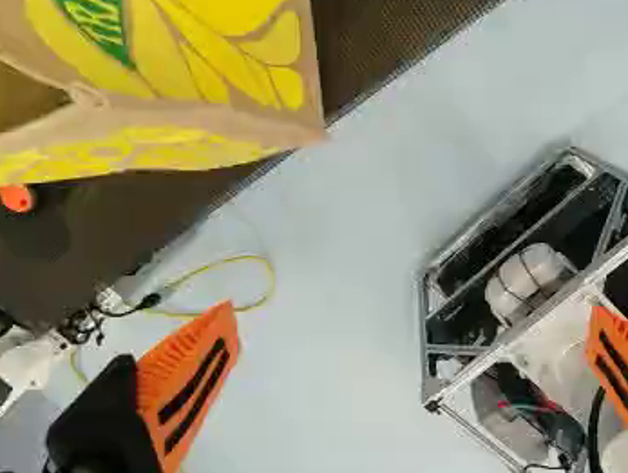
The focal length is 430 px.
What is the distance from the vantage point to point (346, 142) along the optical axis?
3.658 ft

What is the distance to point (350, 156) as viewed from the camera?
44.40 inches

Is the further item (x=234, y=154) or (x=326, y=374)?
(x=326, y=374)

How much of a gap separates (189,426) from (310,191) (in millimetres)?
1048

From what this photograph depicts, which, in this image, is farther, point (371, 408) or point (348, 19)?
point (371, 408)

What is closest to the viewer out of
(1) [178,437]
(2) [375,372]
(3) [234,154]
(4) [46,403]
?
(1) [178,437]

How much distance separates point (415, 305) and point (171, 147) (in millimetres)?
1046

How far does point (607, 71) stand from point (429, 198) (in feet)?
1.79

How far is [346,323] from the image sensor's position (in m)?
1.33

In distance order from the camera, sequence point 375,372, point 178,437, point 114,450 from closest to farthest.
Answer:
point 114,450 < point 178,437 < point 375,372

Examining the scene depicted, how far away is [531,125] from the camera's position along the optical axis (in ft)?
3.30

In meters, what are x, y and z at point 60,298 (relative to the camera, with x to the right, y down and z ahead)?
(-0.333, 0.082, 0.675)

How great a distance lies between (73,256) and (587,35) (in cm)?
111.1

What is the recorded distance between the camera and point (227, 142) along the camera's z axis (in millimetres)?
355

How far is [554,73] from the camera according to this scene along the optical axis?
951 millimetres

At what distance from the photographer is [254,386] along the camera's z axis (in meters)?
1.48

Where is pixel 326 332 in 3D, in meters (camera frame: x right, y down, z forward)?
(0.045, 0.292, 1.352)

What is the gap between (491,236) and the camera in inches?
41.56

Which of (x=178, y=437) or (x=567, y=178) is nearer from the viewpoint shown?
(x=178, y=437)

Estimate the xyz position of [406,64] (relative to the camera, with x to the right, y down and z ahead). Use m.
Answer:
(0.101, -0.190, 0.459)

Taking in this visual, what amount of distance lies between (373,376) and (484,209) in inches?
25.40

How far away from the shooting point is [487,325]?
804 mm

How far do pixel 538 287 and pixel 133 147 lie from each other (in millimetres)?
662
